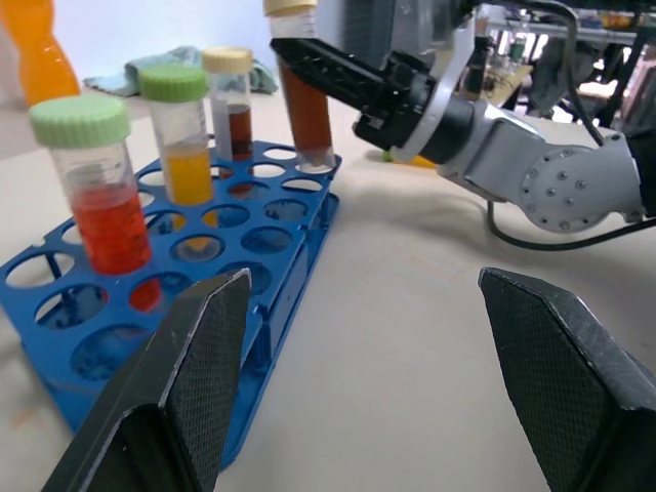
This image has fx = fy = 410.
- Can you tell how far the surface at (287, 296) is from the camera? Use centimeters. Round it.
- About 21 cm from the camera.
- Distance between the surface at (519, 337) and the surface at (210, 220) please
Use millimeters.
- 201 mm or so.
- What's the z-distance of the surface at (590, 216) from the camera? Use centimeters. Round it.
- Depth: 26 cm.
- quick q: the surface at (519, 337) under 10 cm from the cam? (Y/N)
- Y
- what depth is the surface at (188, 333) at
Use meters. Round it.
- Looks like 0.07 m.
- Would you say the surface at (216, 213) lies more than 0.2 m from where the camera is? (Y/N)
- Y
